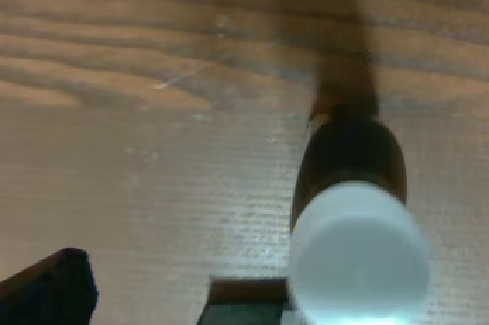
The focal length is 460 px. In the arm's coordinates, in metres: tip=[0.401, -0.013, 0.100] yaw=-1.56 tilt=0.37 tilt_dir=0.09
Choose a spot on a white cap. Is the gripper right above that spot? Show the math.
White cap: pixel (360, 249)
Spot straight below the gripper: (296, 270)
Error right in the picture: about 0.012 m
Error up in the picture: about 0.006 m
Picture right, in the arm's axes = (cos(yaw), sin(yaw)) = (cos(-1.56), sin(-1.56)) = (0.011, -1.000)
Picture up, in the arm's axes = (-sin(yaw), cos(yaw)) = (1.000, 0.011)
Move = error right * picture right + error up * picture up = 0.012 * (0.011, -1.000) + 0.006 * (1.000, 0.011) = (0.006, -0.012) m
New position = tip + move = (0.401, -0.013) + (0.006, -0.012) = (0.407, -0.025) m
Distance to move = sqrt(0.006^2 + (-0.012)^2) = 0.013 m
Lined up (within 0.02 m)? 0.013 < 0.02, so yes
